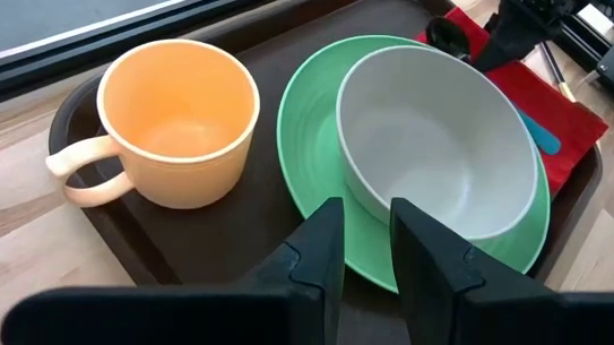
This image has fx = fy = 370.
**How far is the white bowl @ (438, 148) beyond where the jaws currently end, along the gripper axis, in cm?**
Counting only the direction the gripper points, the white bowl @ (438, 148) is ahead of the jaw tips by 23.9 centimeters.

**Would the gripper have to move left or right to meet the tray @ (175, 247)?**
Relative to my fingers, the tray @ (175, 247) is on my left.

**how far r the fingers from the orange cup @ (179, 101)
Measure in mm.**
The distance from the fingertips to the orange cup @ (179, 101) is 211 millimeters.

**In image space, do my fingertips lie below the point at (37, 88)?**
Yes.

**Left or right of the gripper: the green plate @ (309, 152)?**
Measured against the claw, the green plate @ (309, 152) lies left.

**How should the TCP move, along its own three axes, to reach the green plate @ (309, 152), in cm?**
In the gripper frame, the offset from the fingertips to the green plate @ (309, 152) is 3.6 centimeters left, 5.1 centimeters down and 20.0 centimeters forward.

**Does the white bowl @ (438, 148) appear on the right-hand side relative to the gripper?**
yes

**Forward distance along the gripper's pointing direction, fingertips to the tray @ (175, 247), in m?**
For the fingertips to be even with the tray @ (175, 247), the arm must advance 0.124 meters.

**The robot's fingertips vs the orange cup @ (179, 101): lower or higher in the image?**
The robot's fingertips are lower in the image.

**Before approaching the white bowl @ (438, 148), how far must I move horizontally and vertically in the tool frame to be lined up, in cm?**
To center the white bowl @ (438, 148) on the tool axis, the gripper moves 8.5 centimeters right and 6.1 centimeters down.

